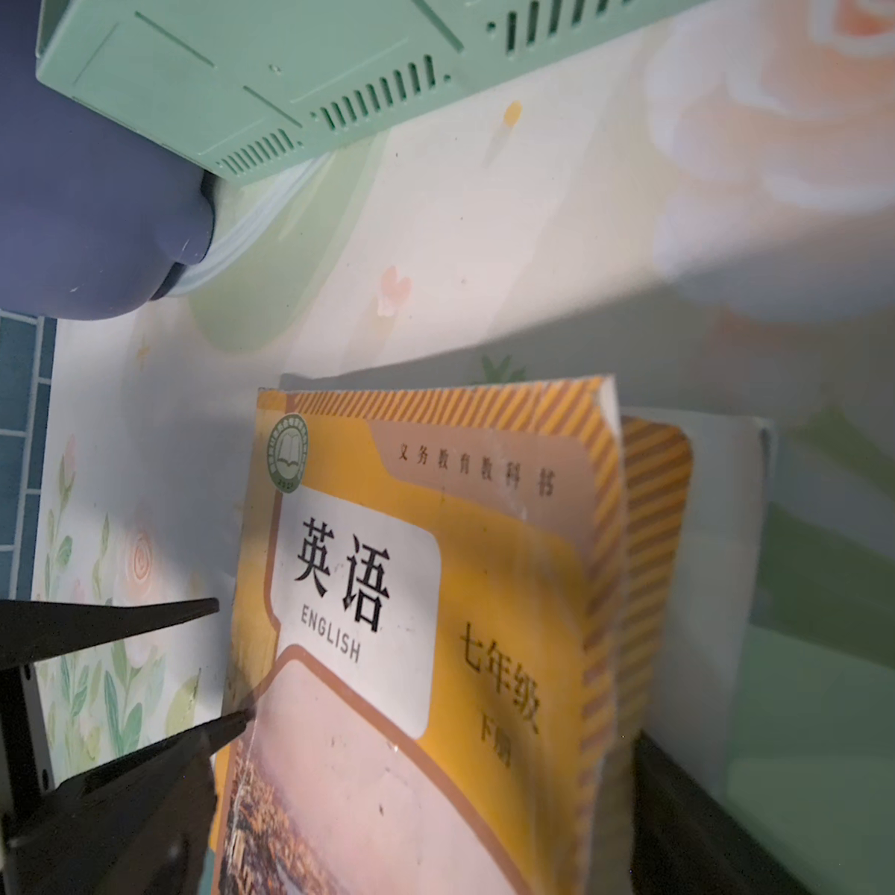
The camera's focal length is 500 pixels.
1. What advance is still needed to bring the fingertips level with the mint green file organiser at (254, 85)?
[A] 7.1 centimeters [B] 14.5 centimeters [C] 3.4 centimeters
[B] 14.5 centimeters
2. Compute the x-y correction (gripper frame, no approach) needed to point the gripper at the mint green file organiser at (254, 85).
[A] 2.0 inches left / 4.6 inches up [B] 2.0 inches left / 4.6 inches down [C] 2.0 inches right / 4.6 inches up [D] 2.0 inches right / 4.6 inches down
[A] 2.0 inches left / 4.6 inches up
